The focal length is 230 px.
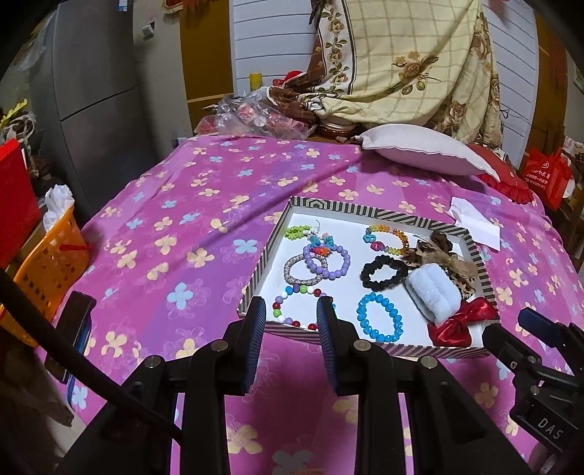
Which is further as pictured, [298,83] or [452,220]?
[298,83]

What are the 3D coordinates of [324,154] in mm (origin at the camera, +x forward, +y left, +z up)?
(609, -93, 263)

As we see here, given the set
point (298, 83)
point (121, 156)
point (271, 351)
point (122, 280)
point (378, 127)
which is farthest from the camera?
point (121, 156)

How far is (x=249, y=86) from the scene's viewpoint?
97.4cm

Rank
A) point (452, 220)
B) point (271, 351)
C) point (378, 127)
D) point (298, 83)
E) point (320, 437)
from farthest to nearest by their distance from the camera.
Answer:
point (298, 83)
point (378, 127)
point (452, 220)
point (271, 351)
point (320, 437)

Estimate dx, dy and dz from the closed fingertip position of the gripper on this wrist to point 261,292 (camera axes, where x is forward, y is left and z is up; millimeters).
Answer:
(150, 39, -25)

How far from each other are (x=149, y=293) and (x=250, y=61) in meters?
1.21

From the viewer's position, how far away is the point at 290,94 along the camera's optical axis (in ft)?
2.70

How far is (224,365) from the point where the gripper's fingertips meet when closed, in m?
0.07

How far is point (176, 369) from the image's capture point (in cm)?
6.7

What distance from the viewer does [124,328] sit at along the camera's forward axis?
0.23m

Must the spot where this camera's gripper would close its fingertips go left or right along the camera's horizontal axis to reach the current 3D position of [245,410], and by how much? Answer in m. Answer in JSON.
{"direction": "left", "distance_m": 0.047}

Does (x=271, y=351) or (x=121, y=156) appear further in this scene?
(x=121, y=156)

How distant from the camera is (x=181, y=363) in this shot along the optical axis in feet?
0.23

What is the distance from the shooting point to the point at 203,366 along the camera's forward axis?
65 mm

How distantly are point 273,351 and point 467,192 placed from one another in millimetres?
601

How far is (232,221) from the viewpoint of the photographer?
0.36m

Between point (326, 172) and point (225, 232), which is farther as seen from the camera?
point (326, 172)

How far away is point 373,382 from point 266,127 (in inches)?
36.50

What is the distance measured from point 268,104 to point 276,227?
29.00 inches

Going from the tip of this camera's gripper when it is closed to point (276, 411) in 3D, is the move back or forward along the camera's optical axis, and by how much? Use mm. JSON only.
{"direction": "forward", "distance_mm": 46}

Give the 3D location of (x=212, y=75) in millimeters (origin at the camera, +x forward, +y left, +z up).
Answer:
(948, 456, 967)

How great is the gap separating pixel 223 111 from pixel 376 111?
0.60 metres

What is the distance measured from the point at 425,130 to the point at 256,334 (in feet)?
2.19

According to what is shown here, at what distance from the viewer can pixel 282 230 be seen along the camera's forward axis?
0.35m

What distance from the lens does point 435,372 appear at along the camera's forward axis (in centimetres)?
5.7

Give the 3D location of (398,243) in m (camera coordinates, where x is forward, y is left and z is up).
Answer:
(0.339, -0.174, 0.002)
